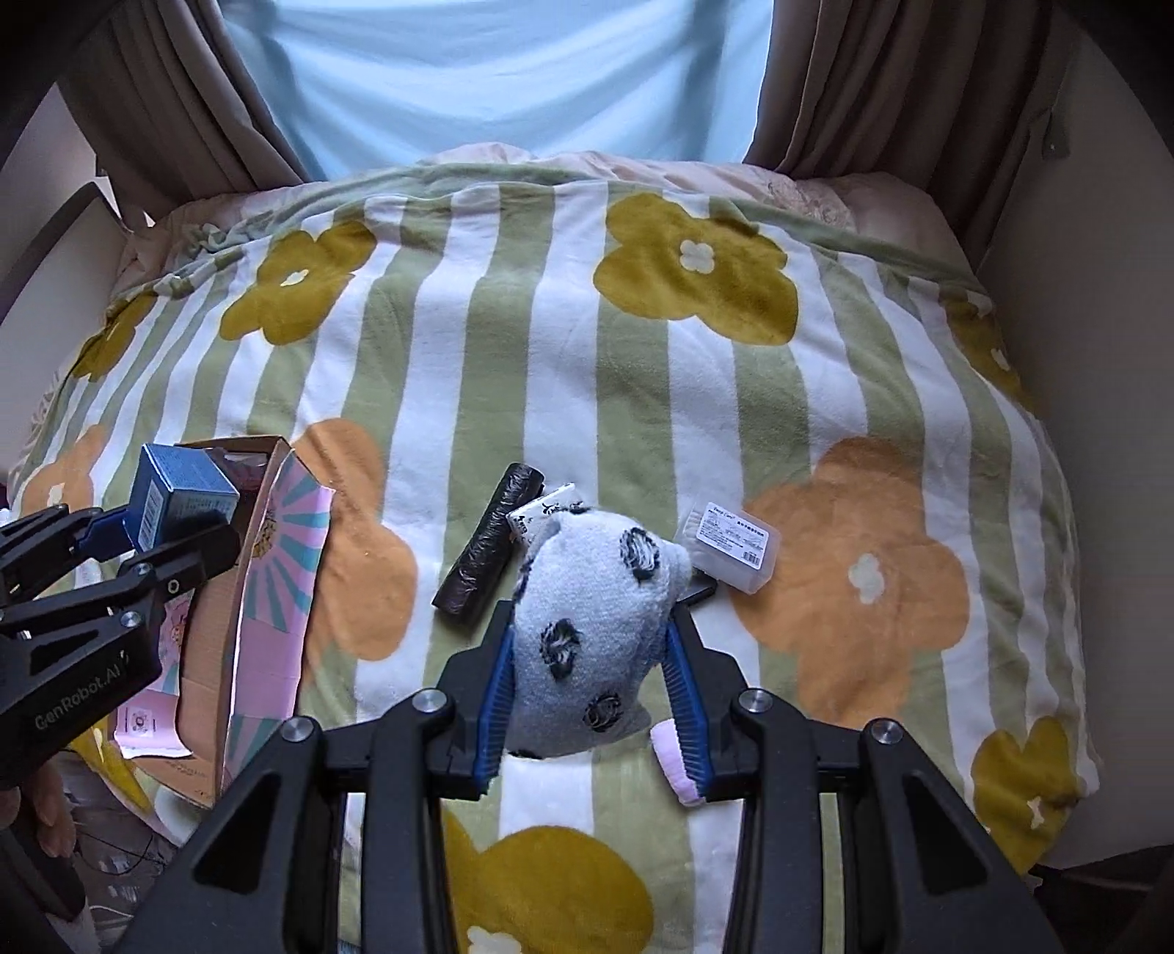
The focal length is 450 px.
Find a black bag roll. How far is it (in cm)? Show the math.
Position in the image: (475, 574)
Edge pixels: (451, 615), (534, 469)
Size in pixels = √((534 - 451)² + (615 - 469)²) = 168 px
Actual size ≈ 14.6 cm
Depth = focal length × actual size / size in pixels = 450 × 14.6 / 168 = 39.1 cm
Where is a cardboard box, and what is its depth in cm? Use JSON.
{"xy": [213, 624], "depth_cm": 33.6}
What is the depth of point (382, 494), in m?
0.41
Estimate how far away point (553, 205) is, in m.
0.52
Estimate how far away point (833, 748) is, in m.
0.06
